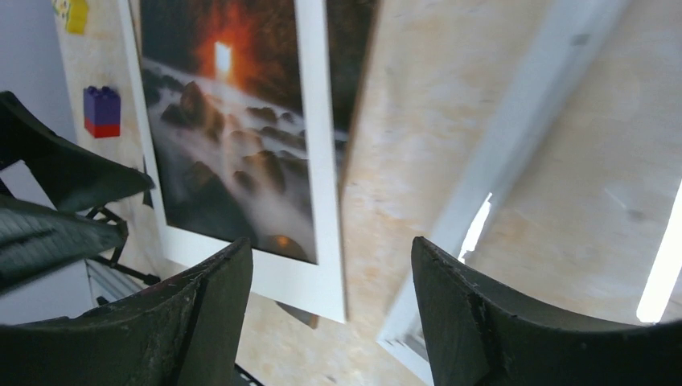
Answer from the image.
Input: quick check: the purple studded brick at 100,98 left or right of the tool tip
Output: The purple studded brick at 100,98? left.
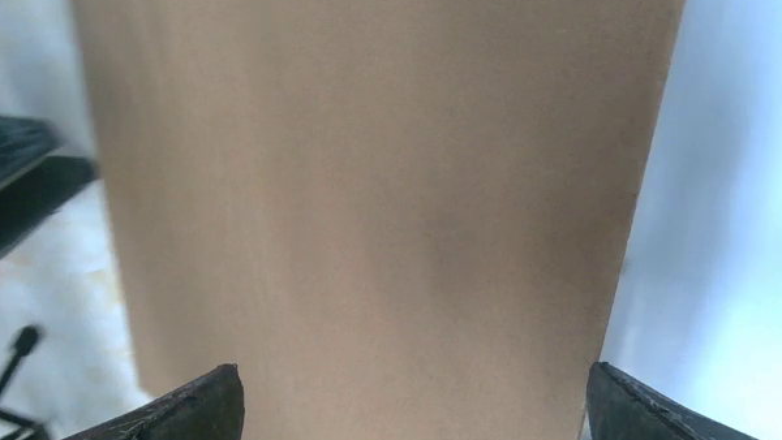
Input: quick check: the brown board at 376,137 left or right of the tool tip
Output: The brown board at 376,137? left.
